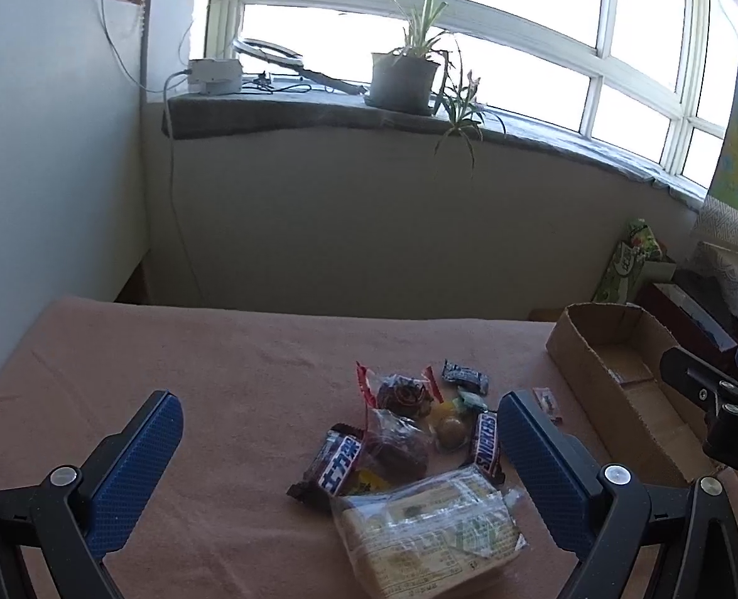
What's the range from the camera to pixel <239, 459> in metres? Return JSON. -> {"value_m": 0.27}
Pixel <149, 217> or pixel <389, 289>: which one is farther away from the camera? Return JSON. -> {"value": "pixel <389, 289>"}
distance camera pixel <272, 564>
Measure in metres. Return JSON. -> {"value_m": 0.21}
What's the distance from my viewpoint to pixel <512, 298> in metres? Return JSON. -> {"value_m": 0.97}
Between pixel <239, 459> and pixel <401, 70>, how far is it in metres? Return JSON. -> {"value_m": 0.70}
From this vantage point, how far off is pixel <401, 70> in metres? Return JSON. -> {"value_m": 0.65}
